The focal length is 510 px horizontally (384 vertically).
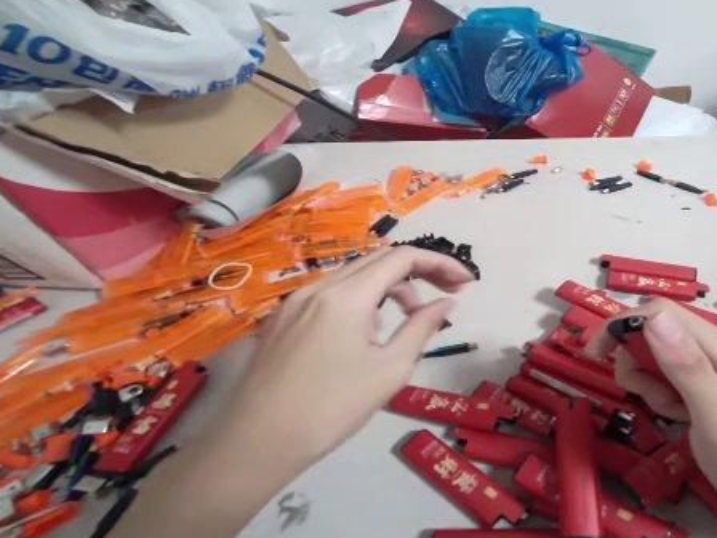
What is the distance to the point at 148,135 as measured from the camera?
41.9 cm

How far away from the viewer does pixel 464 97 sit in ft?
2.385

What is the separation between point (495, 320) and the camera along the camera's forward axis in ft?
1.241

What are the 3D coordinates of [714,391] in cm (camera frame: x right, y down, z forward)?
(13.6, 6.9, 18.5)

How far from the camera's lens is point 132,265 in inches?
19.46

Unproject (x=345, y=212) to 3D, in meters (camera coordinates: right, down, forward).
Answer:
(-0.012, -0.069, 0.497)

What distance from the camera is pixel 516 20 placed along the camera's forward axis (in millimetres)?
738

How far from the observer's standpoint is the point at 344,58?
75.8 cm

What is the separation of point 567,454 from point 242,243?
1.097 feet

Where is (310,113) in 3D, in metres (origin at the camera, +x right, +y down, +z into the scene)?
(-0.088, -0.347, 0.893)

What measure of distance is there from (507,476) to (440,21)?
878 millimetres

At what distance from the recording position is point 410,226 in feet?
1.550

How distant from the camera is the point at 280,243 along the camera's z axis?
48.6 centimetres

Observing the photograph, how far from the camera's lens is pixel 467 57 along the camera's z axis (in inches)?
28.22
